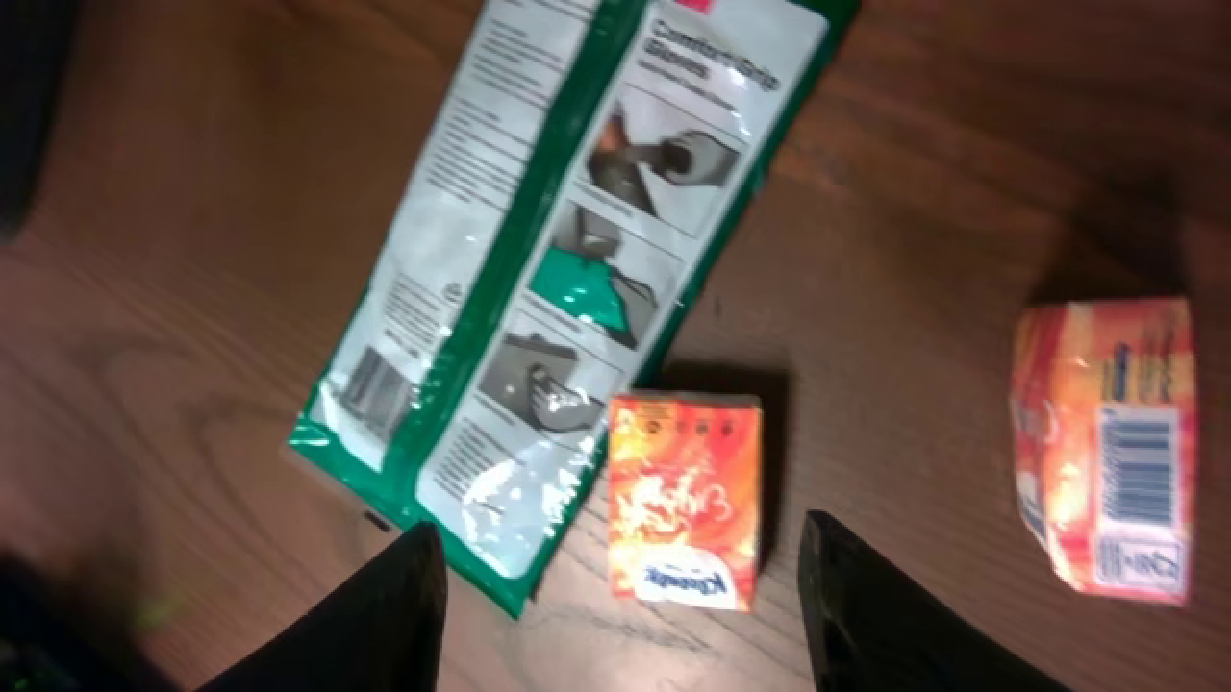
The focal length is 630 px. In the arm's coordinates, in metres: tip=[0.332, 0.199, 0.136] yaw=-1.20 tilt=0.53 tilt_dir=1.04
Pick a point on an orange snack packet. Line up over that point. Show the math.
Orange snack packet: pixel (685, 439)
Spot straight below the gripper: (734, 443)
Offset right in the picture ≈ -0.017 m
Offset up in the picture ≈ 0.001 m
Picture right, in the arm's axes = (cos(yaw), sin(yaw)) = (cos(-1.20), sin(-1.20)) = (0.362, -0.932)
Picture up, in the arm's axes = (-sin(yaw), cos(yaw)) = (0.932, 0.362)
Move = offset right × picture right + offset up × picture up = -0.017 × (0.362, -0.932) + 0.001 × (0.932, 0.362) = (-0.005, 0.016) m
New position = tip + move = (0.332, 0.199) + (-0.005, 0.016) = (0.327, 0.215) m
Length of the move = √((-0.005)² + 0.016²) = 0.017 m
Lined up before moving (within 0.02 m)? 0.017 < 0.02, so yes
